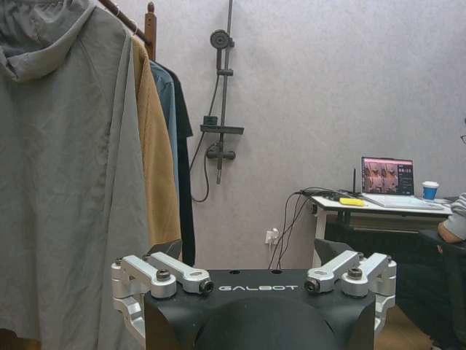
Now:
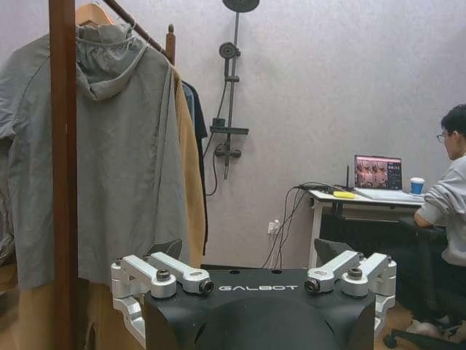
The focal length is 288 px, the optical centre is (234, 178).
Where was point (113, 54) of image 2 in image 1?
[43, 14]
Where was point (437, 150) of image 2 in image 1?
[450, 151]
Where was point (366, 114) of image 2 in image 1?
[373, 111]
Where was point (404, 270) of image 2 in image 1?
[425, 293]
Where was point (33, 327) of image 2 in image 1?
out of view
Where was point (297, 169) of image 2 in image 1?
[297, 172]
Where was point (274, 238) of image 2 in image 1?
[272, 248]
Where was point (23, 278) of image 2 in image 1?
out of view
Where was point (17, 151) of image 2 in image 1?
out of view
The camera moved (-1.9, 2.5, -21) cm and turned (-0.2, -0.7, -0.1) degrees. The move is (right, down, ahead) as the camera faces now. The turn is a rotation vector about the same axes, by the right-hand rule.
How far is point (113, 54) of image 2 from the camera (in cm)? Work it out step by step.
Match in image 1: (43, 14)
Lens distortion: small
Without the rotation = (43, 14) rotated by (0.2, 0.7, 0.1) degrees = (48, 14)
Shift in x = 48 - 113 = -65 px
Pixels from centre = 48 - 234 = -186 px
Depth = (focal length * move right - pixels from centre * move ahead) / shift = (288 * (-1.9) - (-186) * (-21)) / (-65) = (-547.2 - 3906) / (-65) = -4453.2 / (-65) = 68.5 cm
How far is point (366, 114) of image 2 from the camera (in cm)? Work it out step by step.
Match in image 1: (373, 111)
Lens distortion: small
Without the rotation = (373, 111) rotated by (0.2, 0.7, 0.1) degrees = (378, 110)
Shift in x = 378 - 366 = 12 px
Pixels from centre = 378 - 234 = 144 px
Depth = (focal length * move right - pixels from centre * move ahead) / shift = (288 * (-1.9) - 144 * (-21)) / 12 = (-547.2 - (-3024)) / 12 = 2476.8 / 12 = 206.4 cm
